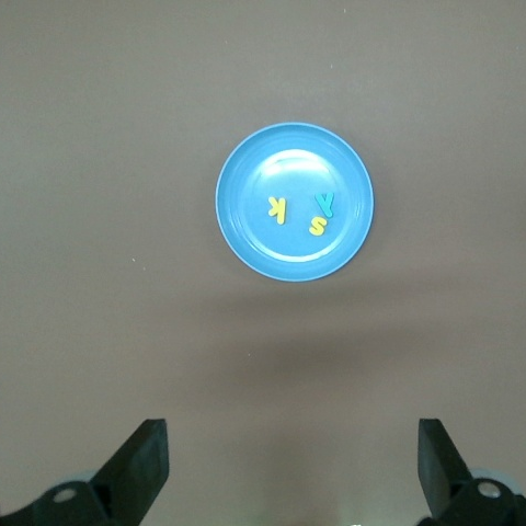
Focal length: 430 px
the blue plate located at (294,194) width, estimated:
0.197 metres.
